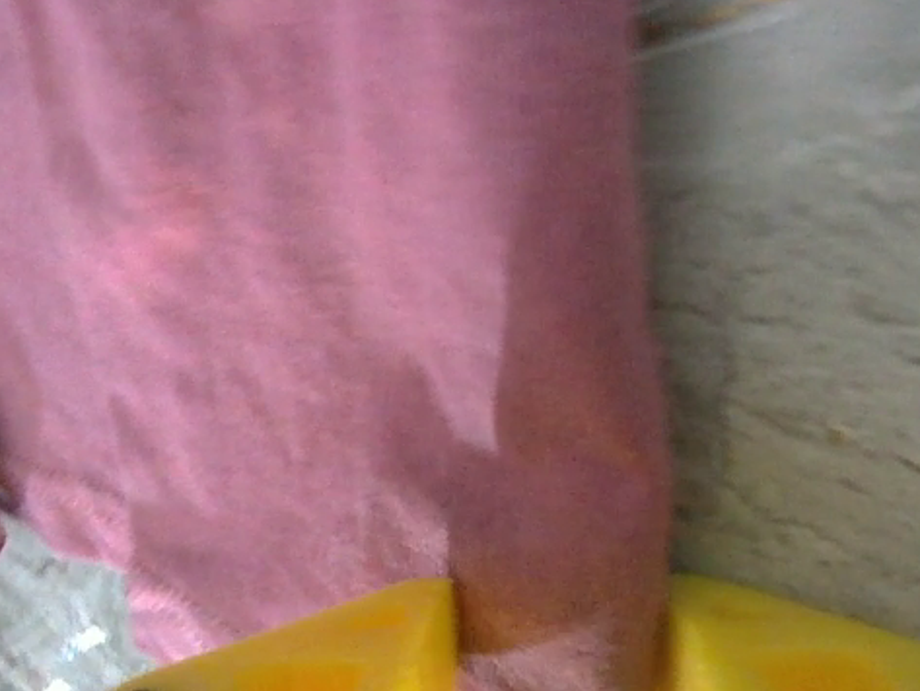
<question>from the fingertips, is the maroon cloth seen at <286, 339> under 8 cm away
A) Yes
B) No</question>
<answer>A</answer>
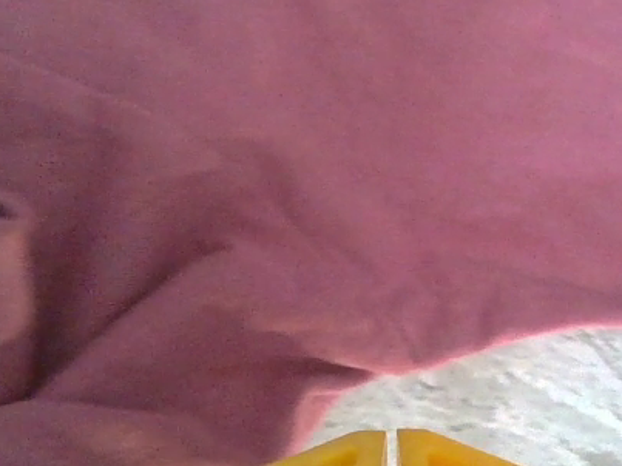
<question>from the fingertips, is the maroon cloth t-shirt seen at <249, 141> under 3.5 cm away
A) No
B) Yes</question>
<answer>A</answer>
